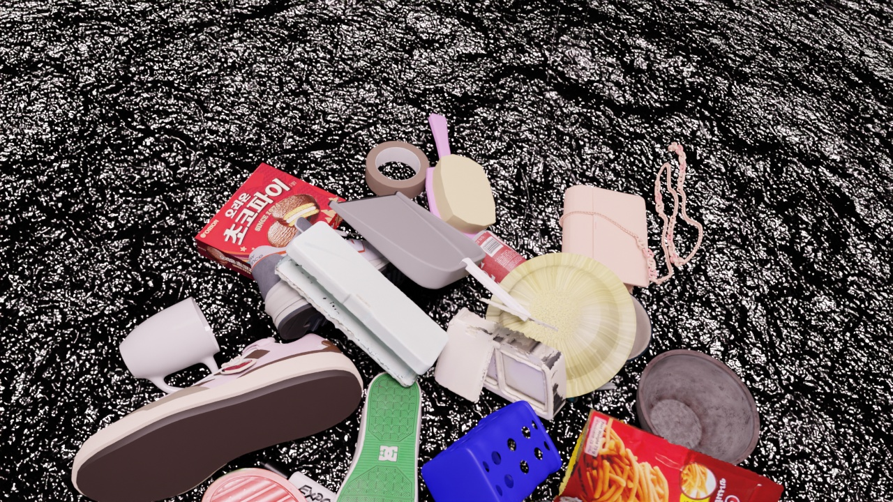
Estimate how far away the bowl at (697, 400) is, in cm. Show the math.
Opposite edges: (639, 381), (759, 423)
True span ≈ 15.4 cm
Span in the image = √((759 − 639)² + (423 − 381)²) = 127 px
Focal length ≈ 640 px
Depth = focal length × true span ÷ span in the image = 640 × 15.4 ÷ 127 = 77.6 cm
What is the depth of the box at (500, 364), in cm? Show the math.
Opposite edges: (445, 346), (565, 400)
True span ≈ 14.5 cm
Span in the image = √((565 − 445)² + (400 − 346)²) = 132 px
Depth = focal length × true span ÷ span in the image = 640 × 14.5 ÷ 132 = 70.3 cm
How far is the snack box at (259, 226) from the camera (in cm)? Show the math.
Opposite edges: (311, 184), (232, 270)
True span ≈ 15.7 cm
Span in the image = √((311 − 232)² + (270 − 184)²) = 117 px
Depth = focal length × true span ÷ span in the image = 640 × 15.7 ÷ 117 = 85.9 cm
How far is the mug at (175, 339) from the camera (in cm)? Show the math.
Opposite edges: (129, 371), (212, 329)
True span ≈ 10.5 cm
Span in the image = √((212 − 129)² + (371 − 329)²) = 93 px
Depth = focal length × true span ÷ span in the image = 640 × 10.5 ÷ 93 = 72.3 cm
